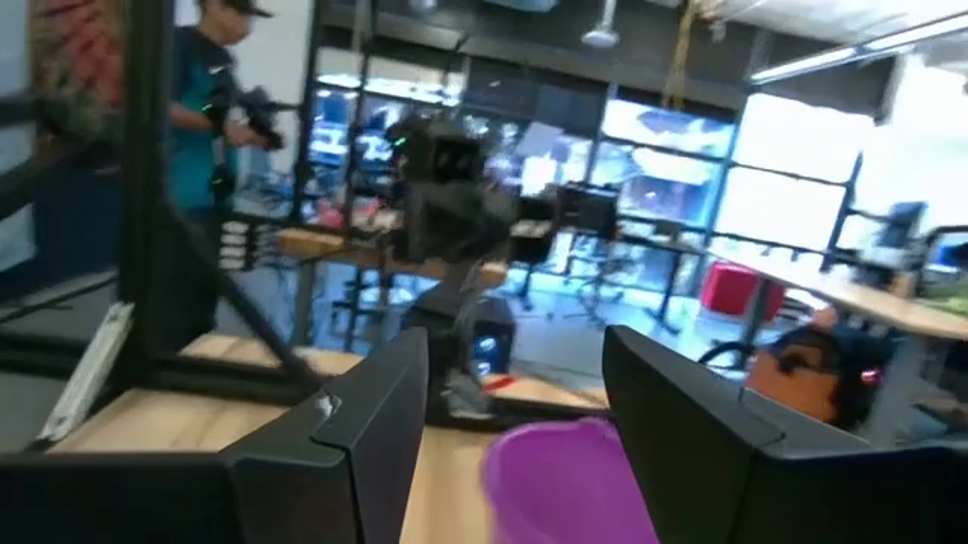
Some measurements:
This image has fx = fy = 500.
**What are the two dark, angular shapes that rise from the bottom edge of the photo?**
They are the fingers of the gripper that the camera is mounted on.

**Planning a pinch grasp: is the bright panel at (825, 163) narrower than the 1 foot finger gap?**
No

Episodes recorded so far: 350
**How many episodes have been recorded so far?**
350 episodes

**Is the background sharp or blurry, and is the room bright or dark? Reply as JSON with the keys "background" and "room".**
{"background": "blurry", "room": "bright"}

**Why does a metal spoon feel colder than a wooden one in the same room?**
Metal conducts heat away from your hand faster than wood does, so it feels colder even at the same temperature.

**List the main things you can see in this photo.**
Gripper fingers, purple container, person in a cap, robot arm, tables, windows, black frame

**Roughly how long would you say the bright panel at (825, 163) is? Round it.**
3 feet

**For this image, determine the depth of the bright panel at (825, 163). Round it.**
14 feet

